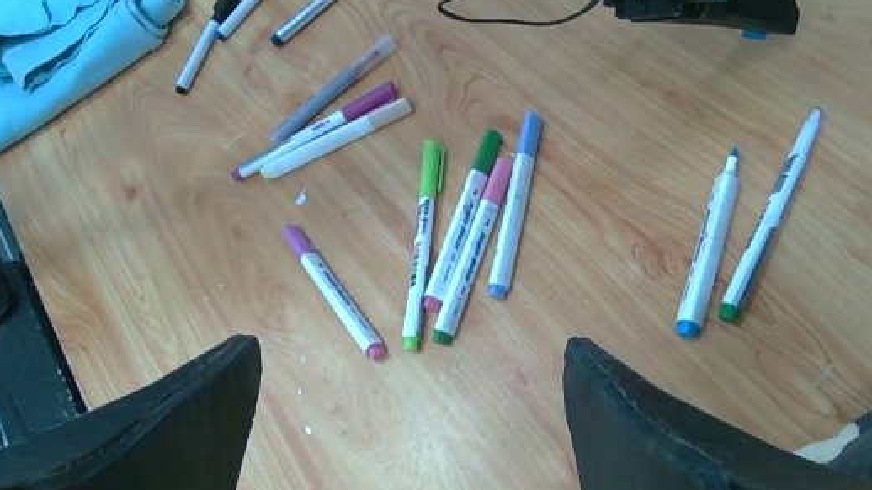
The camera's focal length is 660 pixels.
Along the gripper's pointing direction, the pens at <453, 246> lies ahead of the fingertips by 19 cm.
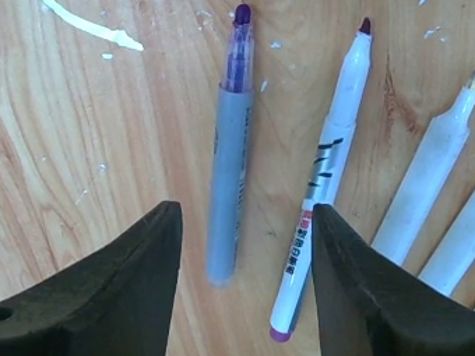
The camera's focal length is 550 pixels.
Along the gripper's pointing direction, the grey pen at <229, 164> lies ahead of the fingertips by 3 cm.
